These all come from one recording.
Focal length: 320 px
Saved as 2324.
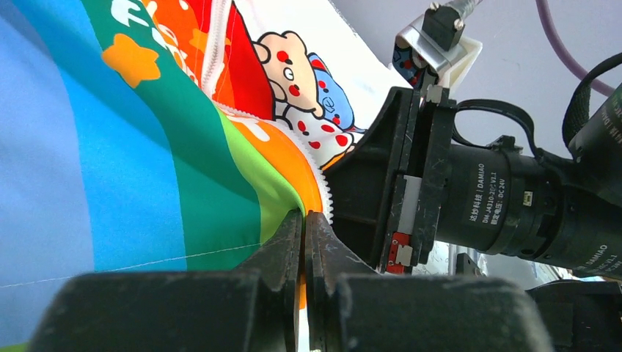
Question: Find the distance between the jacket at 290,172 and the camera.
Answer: 142 millimetres

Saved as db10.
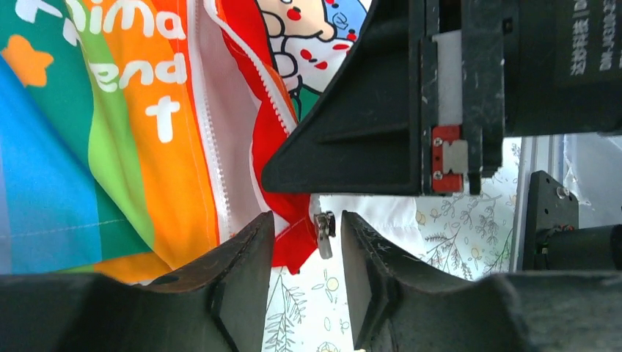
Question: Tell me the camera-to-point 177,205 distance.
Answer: 173 millimetres

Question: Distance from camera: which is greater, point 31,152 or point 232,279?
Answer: point 31,152

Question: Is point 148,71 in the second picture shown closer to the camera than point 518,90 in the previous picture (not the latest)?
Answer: yes

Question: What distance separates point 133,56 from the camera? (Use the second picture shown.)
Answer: 199 millimetres

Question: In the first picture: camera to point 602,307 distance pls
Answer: 269 millimetres

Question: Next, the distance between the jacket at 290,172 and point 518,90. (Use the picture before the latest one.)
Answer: 464 millimetres

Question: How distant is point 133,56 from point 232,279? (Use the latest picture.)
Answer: 189 millimetres

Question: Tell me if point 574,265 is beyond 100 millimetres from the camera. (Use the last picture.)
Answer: yes

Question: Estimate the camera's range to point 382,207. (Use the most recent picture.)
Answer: 238 millimetres

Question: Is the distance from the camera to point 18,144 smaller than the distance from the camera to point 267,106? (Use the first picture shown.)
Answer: yes

